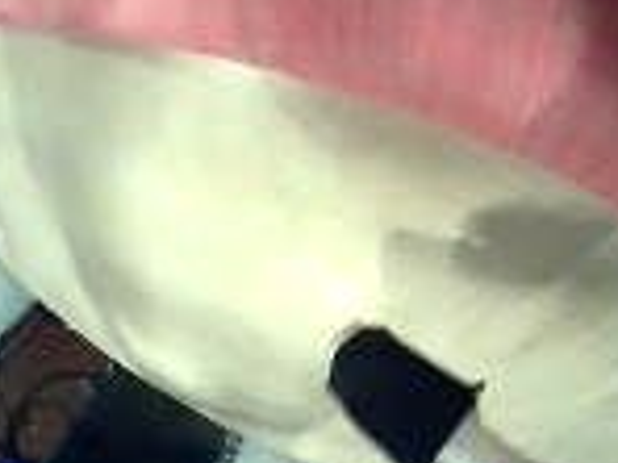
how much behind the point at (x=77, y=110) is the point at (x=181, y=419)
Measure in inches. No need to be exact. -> 16 in.
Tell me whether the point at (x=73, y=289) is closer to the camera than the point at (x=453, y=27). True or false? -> False.
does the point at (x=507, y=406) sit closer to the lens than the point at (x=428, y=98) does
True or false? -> False.
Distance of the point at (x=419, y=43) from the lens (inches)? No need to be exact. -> 2 in.
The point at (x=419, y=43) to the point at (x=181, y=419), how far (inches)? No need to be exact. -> 25 in.
